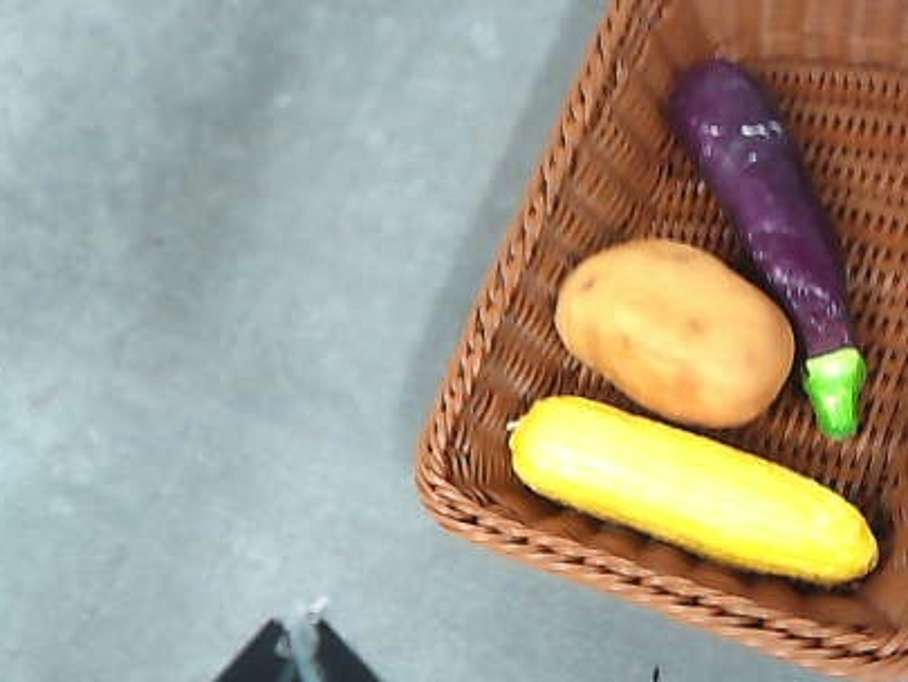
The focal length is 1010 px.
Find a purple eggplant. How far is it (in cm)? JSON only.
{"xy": [727, 122], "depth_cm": 39.9}
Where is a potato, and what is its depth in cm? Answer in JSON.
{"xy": [658, 315], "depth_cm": 36.7}
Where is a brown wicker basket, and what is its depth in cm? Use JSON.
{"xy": [871, 16], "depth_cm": 41.7}
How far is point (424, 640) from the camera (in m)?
0.434
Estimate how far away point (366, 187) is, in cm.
52.5
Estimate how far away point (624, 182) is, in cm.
43.6
